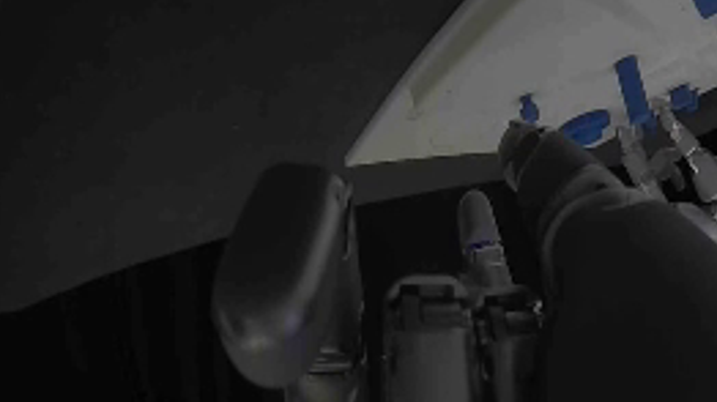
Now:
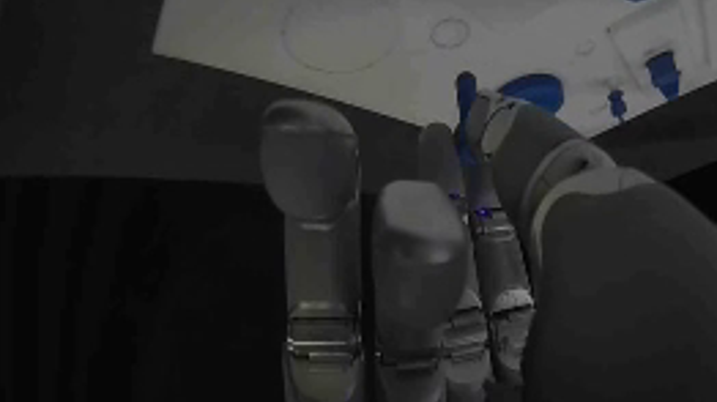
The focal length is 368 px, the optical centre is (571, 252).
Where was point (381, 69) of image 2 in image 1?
[486, 138]
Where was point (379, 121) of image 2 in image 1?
[482, 154]
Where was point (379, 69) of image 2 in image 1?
[485, 138]
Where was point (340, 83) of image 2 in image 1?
[460, 148]
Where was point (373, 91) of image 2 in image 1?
[481, 146]
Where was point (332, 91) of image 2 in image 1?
[454, 152]
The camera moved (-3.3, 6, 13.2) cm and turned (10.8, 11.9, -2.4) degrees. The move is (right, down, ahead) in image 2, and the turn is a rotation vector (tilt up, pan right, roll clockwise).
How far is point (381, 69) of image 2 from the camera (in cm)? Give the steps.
Match in image 1: (486, 138)
Lens distortion: too large to triangulate
Depth ≈ 19.7 cm
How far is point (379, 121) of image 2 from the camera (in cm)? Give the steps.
Match in image 1: (482, 154)
Lens distortion: too large to triangulate
Depth ≈ 25.1 cm
